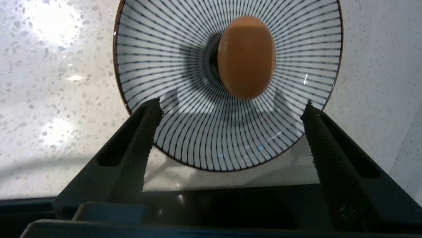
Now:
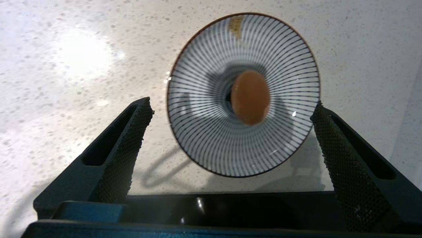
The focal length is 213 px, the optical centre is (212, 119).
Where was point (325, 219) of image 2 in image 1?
[324, 214]
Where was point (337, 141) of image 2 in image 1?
on the gripper
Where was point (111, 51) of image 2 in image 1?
out of view
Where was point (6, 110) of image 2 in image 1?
out of view
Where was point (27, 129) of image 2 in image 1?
out of view
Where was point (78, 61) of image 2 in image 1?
out of view
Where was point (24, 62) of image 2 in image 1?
out of view
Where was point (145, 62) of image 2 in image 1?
out of view
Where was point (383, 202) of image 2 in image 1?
on the gripper
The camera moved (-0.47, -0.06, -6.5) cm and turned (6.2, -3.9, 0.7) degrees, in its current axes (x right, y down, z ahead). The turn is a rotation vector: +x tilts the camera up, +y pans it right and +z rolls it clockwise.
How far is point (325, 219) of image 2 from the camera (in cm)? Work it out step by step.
Same point in image 1: (324, 214)
Lens distortion: small
Corrected for the turn = (324, 214) rotated by (-6.2, 3.9, -0.7) degrees = (352, 246)
Parallax in x = 352 - 325 = 27 px
Pixels from centre = 352 - 212 = 140 px
Depth = (focal length * move right - pixels from centre * move ahead) / parallax = (213 * (-0.47) - 140 * (-6.5)) / 27 = (-100.11 - (-910)) / 27 = 809.89 / 27 = 30.0 cm
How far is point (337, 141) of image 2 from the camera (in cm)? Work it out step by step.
Same point in image 1: it moves with the camera, so can't triangulate
Depth by eye ≈ 9.7 cm
